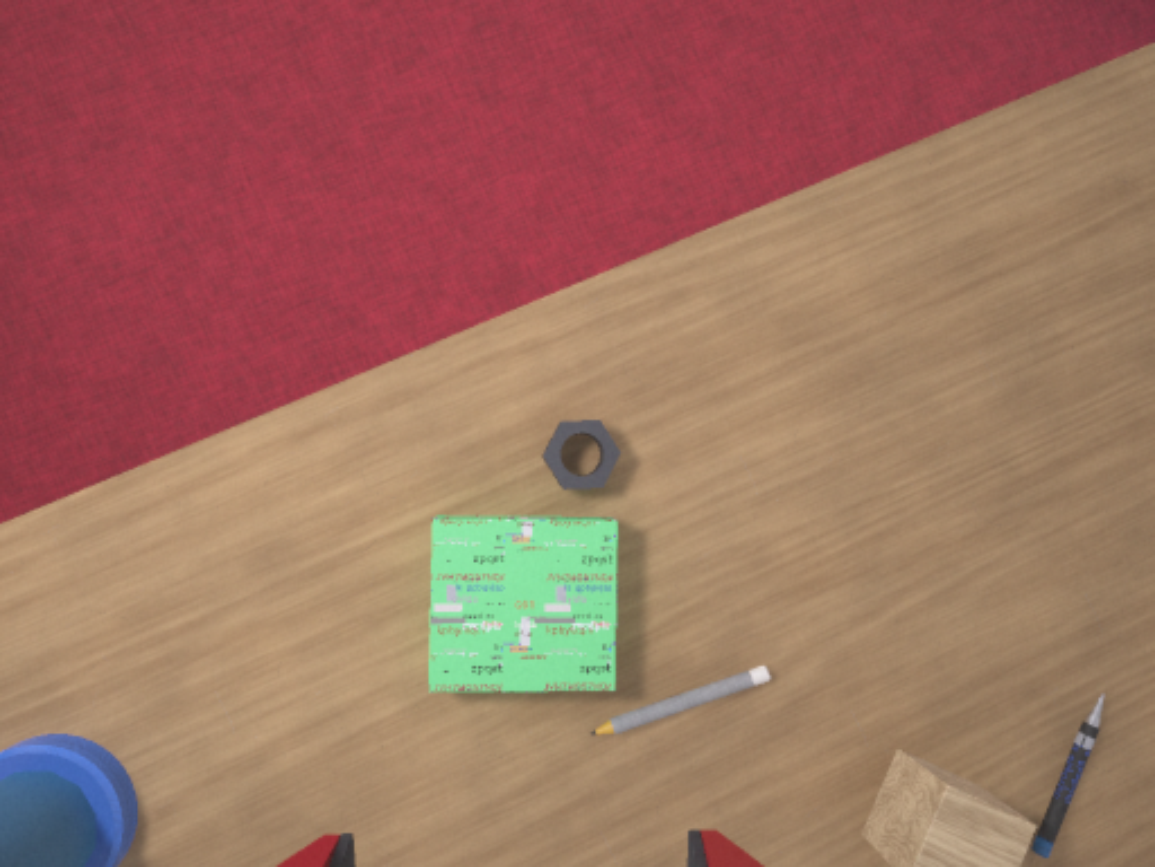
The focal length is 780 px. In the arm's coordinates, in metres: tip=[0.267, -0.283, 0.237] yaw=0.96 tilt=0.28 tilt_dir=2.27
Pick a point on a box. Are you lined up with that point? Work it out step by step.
Box: at (522, 603)
Going straight down, the gripper lands at: (515, 602)
Offset right in the image ≈ 0.004 m
Offset up in the image ≈ -0.001 m
Image right, in the arm's axes = (cos(yaw), sin(yaw)) = (cos(0.96), sin(0.96)) = (0.574, 0.819)
Image up, in the arm's axes = (-sin(yaw), cos(yaw)) = (-0.819, 0.574)
Move = offset right × image right + offset up × image up = 0.004 × (0.574, 0.819) + (-0.001) × (-0.819, 0.574) = (0.003, 0.003) m
Goal = tip + move = (0.267, -0.283) + (0.003, 0.003) = (0.270, -0.280) m
Length of the move = √(0.003² + 0.003²) = 0.004 m
Lined up (within 0.02 m)? 0.004 < 0.02, so yes
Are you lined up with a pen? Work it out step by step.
Pen: at (684, 701)
Going straight down, the gripper lands at: (515, 602)
Offset right in the image ≈ 0.098 m
Offset up in the image ≈ -0.062 m
Image right, in the arm's axes = (cos(yaw), sin(yaw)) = (cos(0.96), sin(0.96)) = (0.574, 0.819)
Image up, in the arm's axes = (-sin(yaw), cos(yaw)) = (-0.819, 0.574)
Move = offset right × image right + offset up × image up = 0.098 × (0.574, 0.819) + (-0.062) × (-0.819, 0.574) = (0.107, 0.045) m
Goal = tip + move = (0.267, -0.283) + (0.107, 0.045) = (0.374, -0.238) m
Length of the move = √(0.107² + 0.045²) = 0.116 m
Lined up (within 0.02 m)? 0.116 ≥ 0.02, so no
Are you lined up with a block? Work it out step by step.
Block: at (944, 820)
Going straight down, the gripper lands at: (515, 602)
Offset right in the image ≈ 0.227 m
Offset up in the image ≈ -0.115 m
Image right, in the arm's axes = (cos(yaw), sin(yaw)) = (cos(0.96), sin(0.96)) = (0.574, 0.819)
Image up, in the arm's axes = (-sin(yaw), cos(yaw)) = (-0.819, 0.574)
Move = offset right × image right + offset up × image up = 0.227 × (0.574, 0.819) + (-0.115) × (-0.819, 0.574) = (0.224, 0.120) m
Goal = tip + move = (0.267, -0.283) + (0.224, 0.120) = (0.491, -0.163) m
Length of the move = √(0.224² + 0.120²) = 0.254 m
Lined up (within 0.02 m)? 0.254 ≥ 0.02, so no
